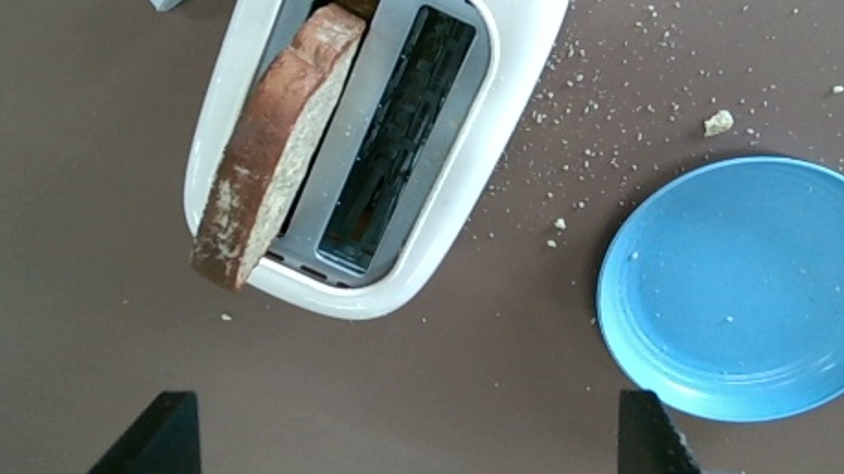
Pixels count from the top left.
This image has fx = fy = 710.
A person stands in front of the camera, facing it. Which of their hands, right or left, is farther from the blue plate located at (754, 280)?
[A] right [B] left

A

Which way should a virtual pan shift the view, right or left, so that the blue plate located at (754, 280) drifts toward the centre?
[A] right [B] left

A

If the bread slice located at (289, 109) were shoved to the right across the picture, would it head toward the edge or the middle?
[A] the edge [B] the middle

B

